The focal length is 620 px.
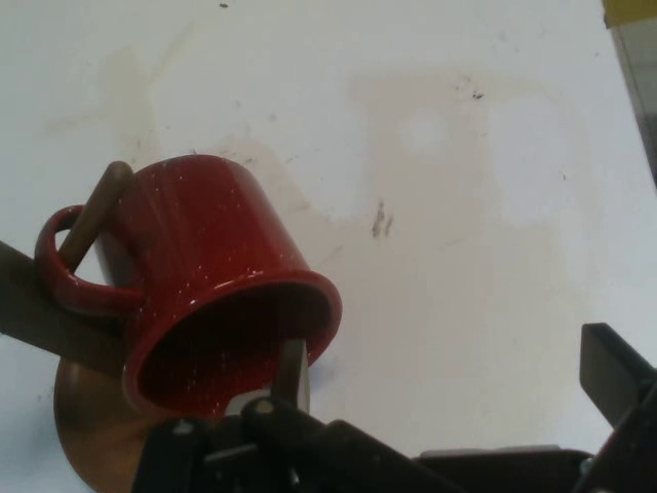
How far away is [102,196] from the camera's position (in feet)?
0.75

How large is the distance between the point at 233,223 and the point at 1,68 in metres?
0.39

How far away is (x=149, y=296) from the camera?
0.818 ft

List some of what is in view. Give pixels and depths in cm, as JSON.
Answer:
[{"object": "wooden mug tree", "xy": [88, 431], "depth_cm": 35.4}, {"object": "red mug", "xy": [215, 266], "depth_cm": 24.6}, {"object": "table", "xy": [463, 155], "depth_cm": 38.5}]

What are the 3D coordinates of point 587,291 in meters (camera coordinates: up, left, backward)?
(-0.024, -0.137, -0.333)

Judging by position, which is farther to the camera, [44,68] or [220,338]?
[44,68]

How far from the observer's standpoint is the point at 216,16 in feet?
1.61

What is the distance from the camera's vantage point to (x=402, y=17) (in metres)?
0.44

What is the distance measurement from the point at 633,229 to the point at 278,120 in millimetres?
235

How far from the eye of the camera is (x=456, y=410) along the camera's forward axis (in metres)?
0.33

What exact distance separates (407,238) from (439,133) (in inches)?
2.98

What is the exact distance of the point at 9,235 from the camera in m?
0.46

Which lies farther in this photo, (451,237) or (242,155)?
(242,155)

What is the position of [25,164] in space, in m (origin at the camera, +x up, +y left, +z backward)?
(0.062, 0.233, -0.481)

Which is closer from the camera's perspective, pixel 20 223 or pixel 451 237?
pixel 451 237

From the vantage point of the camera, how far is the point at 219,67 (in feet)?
1.54

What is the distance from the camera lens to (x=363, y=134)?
411 millimetres

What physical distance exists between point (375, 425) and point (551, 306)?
0.374 ft
